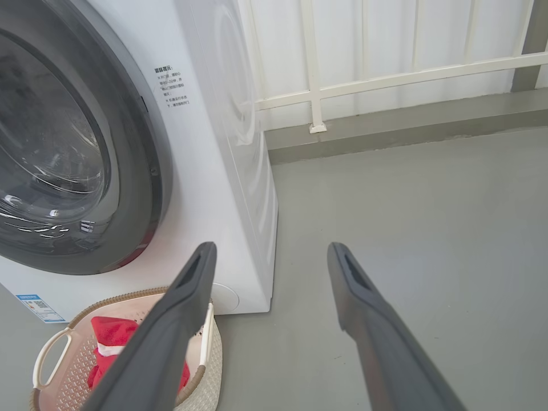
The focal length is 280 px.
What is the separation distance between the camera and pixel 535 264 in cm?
55.0

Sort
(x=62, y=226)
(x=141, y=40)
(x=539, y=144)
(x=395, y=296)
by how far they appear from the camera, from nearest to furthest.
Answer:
(x=141, y=40) < (x=62, y=226) < (x=395, y=296) < (x=539, y=144)

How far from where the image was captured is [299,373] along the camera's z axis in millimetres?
461

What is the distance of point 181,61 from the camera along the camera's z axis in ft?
0.997

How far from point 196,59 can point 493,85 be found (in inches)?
51.91

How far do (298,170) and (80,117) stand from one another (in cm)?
81.8

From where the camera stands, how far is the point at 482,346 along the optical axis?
17.44 inches

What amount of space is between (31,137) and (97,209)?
15.1 centimetres

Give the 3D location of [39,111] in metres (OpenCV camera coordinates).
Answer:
(-0.329, -0.133, 0.367)

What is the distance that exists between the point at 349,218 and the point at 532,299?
1.350 feet

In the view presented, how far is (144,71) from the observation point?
0.311 meters

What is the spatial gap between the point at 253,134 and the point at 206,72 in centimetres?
21.6

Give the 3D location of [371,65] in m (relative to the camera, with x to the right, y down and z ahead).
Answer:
(0.372, -0.534, 1.074)

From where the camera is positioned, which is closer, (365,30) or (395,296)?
(395,296)

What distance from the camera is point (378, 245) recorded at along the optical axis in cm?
68.1

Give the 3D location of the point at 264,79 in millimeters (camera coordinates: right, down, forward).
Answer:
(-38, -485, 1072)

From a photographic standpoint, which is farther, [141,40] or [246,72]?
[246,72]

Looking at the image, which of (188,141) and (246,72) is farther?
(246,72)

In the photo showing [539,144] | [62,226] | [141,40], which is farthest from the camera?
[539,144]

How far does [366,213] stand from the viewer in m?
0.799

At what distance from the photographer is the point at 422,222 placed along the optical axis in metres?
0.720

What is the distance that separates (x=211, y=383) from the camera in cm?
39.5

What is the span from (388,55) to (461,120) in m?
0.366
